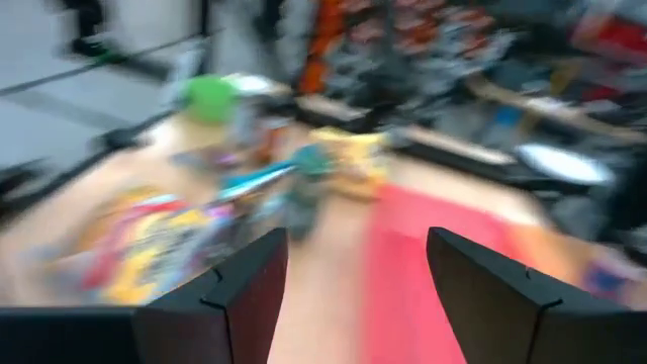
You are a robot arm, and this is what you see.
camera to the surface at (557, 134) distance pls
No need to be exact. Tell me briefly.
301 cm, roughly.
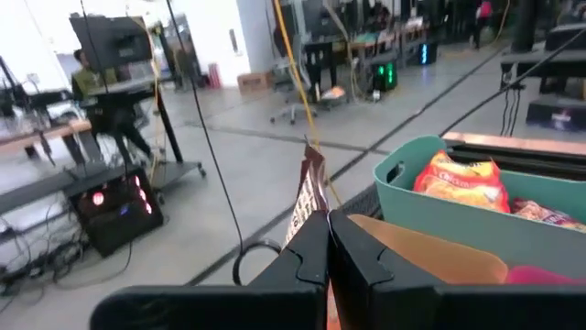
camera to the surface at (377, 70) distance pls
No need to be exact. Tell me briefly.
449 cm, roughly.
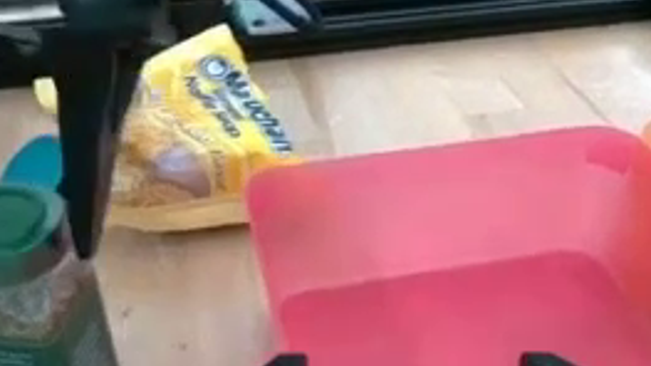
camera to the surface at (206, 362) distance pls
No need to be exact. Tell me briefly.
35 cm, roughly.
